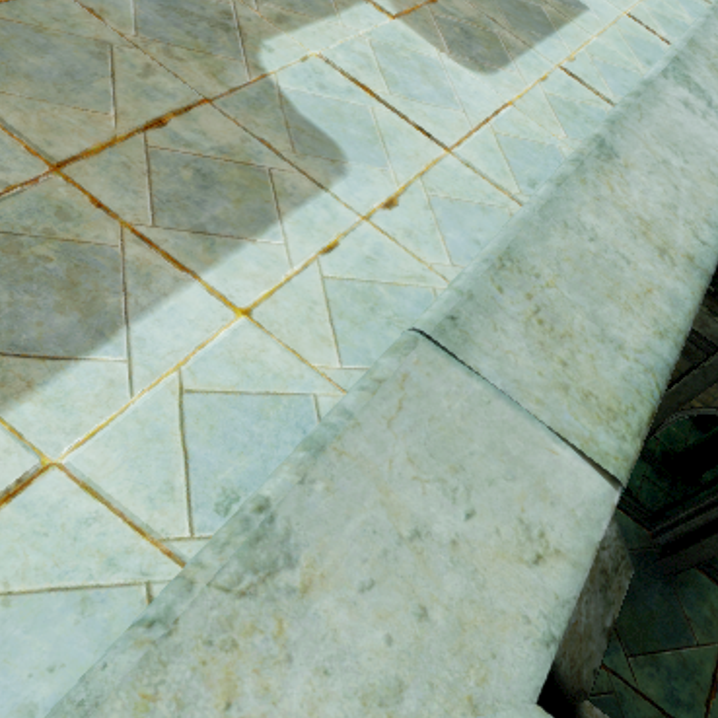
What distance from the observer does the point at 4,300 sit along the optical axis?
2.26 meters

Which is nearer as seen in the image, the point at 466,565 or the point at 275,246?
the point at 466,565

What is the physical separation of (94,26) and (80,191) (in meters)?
1.16

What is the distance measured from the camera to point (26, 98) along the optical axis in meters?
2.86

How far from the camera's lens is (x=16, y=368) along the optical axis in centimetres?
212

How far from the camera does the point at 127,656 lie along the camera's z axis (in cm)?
117

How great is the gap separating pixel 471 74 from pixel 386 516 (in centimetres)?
368

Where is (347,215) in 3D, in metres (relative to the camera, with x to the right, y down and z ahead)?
(-0.05, -0.67, 3.12)

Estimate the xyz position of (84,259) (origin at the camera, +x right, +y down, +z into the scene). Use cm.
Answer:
(-104, -36, 248)

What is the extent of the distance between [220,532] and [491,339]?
108 centimetres

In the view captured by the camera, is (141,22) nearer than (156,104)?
No

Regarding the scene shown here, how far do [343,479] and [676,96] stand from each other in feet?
11.2

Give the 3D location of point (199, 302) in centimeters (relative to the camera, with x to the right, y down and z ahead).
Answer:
(-63, -21, 252)

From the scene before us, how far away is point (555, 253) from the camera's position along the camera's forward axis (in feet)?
7.95

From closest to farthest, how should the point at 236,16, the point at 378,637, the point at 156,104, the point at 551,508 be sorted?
the point at 378,637
the point at 551,508
the point at 156,104
the point at 236,16

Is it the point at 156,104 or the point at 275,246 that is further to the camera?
the point at 156,104

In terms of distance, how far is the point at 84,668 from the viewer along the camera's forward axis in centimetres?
163

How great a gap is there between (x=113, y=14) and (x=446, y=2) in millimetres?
2552

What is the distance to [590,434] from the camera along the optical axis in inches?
75.3

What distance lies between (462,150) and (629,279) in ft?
5.35

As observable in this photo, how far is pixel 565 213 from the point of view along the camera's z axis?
262 cm

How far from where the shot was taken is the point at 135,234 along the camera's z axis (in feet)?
8.62

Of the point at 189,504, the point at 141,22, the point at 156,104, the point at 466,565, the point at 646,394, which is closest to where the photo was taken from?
the point at 466,565
